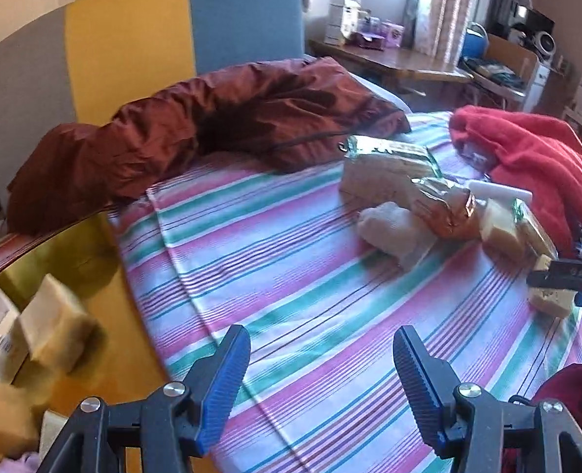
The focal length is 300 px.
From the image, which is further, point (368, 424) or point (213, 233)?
point (213, 233)

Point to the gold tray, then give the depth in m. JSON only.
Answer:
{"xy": [78, 251], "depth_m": 0.259}

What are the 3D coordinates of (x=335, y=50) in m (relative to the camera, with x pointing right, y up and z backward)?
(0.150, 0.707, -0.979)

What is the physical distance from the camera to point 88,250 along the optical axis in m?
0.267

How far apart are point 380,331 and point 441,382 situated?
0.170m

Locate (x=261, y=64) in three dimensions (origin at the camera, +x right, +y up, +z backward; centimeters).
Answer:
(-4.9, 25.8, -40.1)

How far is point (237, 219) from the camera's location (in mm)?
325

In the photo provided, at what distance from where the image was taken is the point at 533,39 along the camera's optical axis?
4.222 ft

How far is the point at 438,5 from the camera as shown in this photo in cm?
97.8

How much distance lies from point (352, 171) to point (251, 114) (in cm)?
16.6

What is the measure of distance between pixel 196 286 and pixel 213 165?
20.0 cm

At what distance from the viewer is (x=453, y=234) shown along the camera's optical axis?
0.893 ft

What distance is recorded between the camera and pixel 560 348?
0.662 feet

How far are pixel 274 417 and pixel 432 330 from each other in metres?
0.152

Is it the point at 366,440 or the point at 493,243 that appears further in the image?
the point at 493,243

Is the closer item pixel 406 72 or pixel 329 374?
pixel 329 374

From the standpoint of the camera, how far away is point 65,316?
18.2 cm

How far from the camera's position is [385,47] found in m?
1.109
